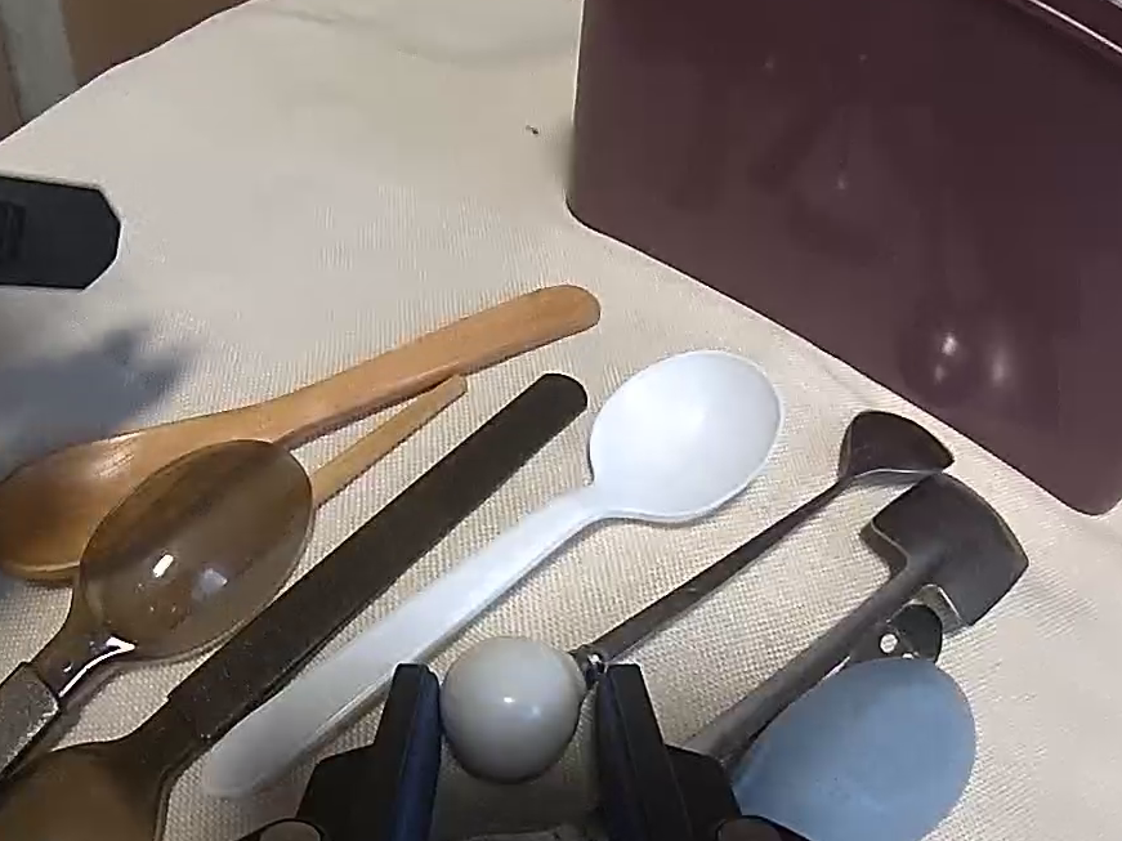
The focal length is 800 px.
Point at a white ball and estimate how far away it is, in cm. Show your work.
Position in the image: (515, 706)
Endpoints: (491, 781), (526, 637)
Apparent size = √((526 - 491)² + (781 - 637)²) = 148 px
True size ≈ 2.3 cm
Depth = focal length · true size / apparent size = 800 · 2.3 / 148 = 12.4 cm
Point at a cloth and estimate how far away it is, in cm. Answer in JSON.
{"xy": [1102, 770], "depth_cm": 12.1}
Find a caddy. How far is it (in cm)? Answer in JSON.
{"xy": [934, 191], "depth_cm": 14.0}
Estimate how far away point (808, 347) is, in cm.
18.6
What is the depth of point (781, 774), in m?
0.109
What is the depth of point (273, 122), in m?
0.234
